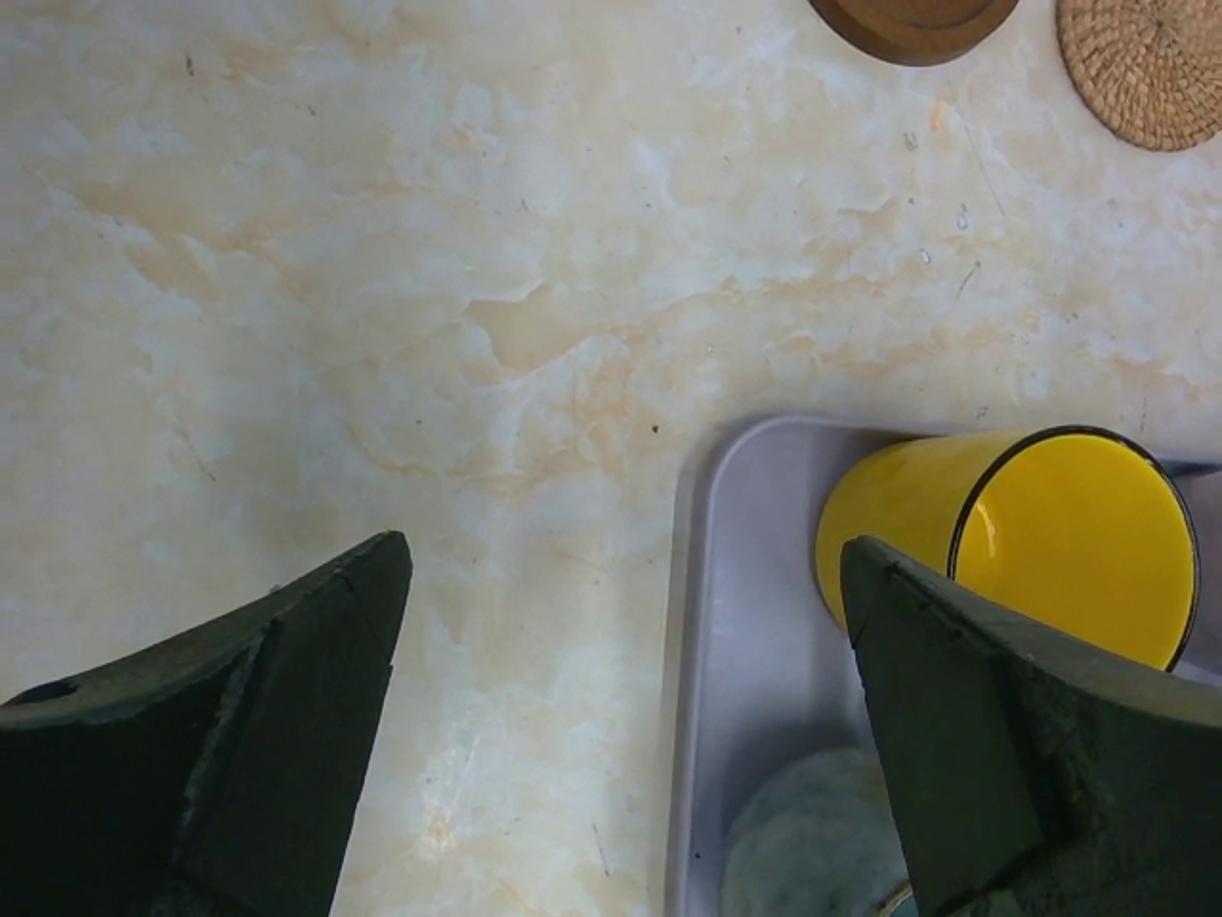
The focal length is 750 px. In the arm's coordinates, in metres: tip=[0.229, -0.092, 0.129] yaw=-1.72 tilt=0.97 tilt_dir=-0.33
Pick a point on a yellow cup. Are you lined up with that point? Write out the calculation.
Yellow cup: pixel (1032, 545)
Where the gripper would land if it went straight down: (547, 539)
Gap right in the picture ≈ 0.174 m
Gap up in the picture ≈ -0.004 m
Picture right, in the arm's axes = (cos(yaw), sin(yaw)) = (cos(-1.72), sin(-1.72)) = (-0.149, -0.989)
Picture up, in the arm's axes = (-sin(yaw), cos(yaw)) = (0.989, -0.149)
Move = gap right * picture right + gap up * picture up = 0.174 * (-0.149, -0.989) + (-0.004) * (0.989, -0.149) = (-0.030, -0.171) m
New position = tip + move = (0.229, -0.092) + (-0.030, -0.171) = (0.199, -0.263) m
Distance to move = sqrt((-0.030)^2 + (-0.171)^2) = 0.174 m
Lined up (within 0.02 m)? 0.174 >= 0.02, so no
